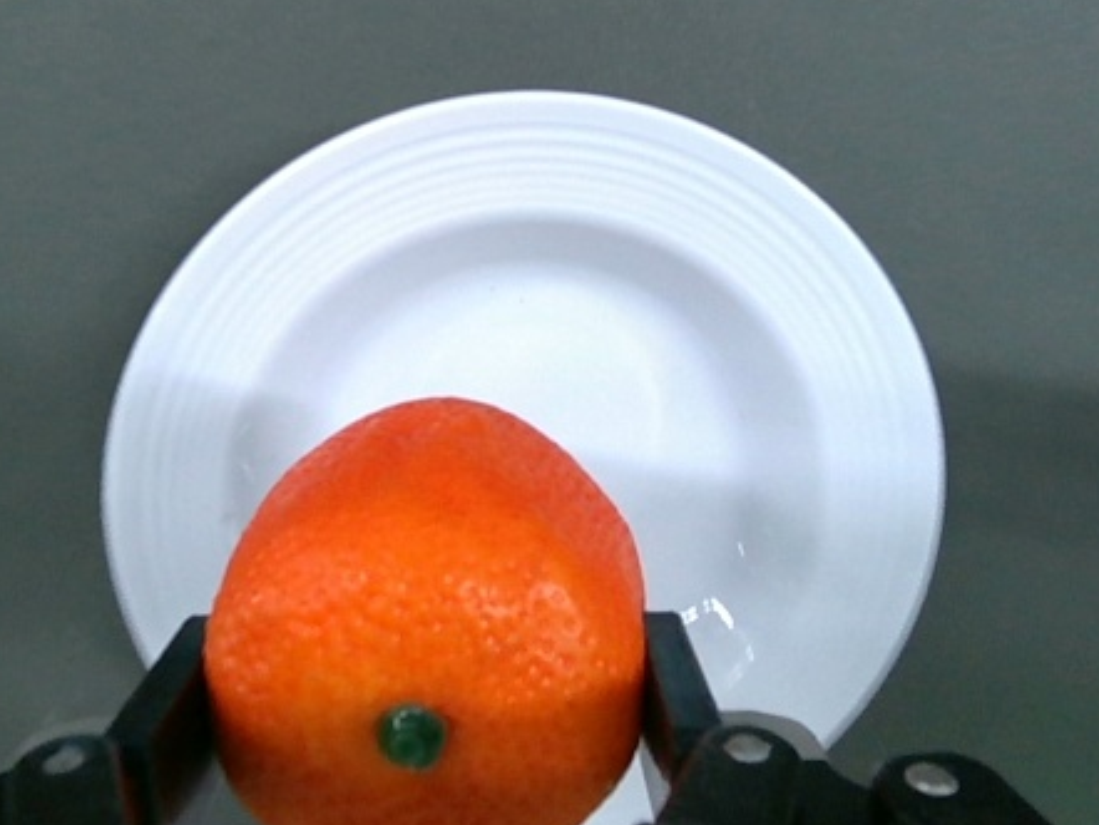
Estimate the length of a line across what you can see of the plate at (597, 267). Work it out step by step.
Real size ~ 21.8 cm
Opposite edges: (132, 350), (939, 446)
Size in the image = sqrt((939 - 132)**2 + (446 - 350)**2) = 813 px
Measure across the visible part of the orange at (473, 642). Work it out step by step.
Real size ~ 6.1 cm
Opposite edges: (207, 642), (642, 642)
Size in the image = 642 - 207 = 435 px
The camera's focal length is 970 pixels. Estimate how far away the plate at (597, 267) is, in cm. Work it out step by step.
Distance = focal length * real size / size in the image = 970 * 21.8 / 813 = 26.0 cm
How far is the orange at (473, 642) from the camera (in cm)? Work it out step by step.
Distance = focal length * real size / size in the image = 970 * 6.1 / 435 = 13.6 cm
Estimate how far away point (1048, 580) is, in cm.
30.5
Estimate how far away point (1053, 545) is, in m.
0.30
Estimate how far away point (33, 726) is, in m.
0.29
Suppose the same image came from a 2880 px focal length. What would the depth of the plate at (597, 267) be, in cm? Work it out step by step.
Distance = focal length * real size / size in the image = 2880 * 21.8 / 813 = 77.2 cm
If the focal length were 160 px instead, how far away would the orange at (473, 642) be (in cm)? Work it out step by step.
Distance = focal length * real size / size in the image = 160 * 6.1 / 435 = 2.2 cm
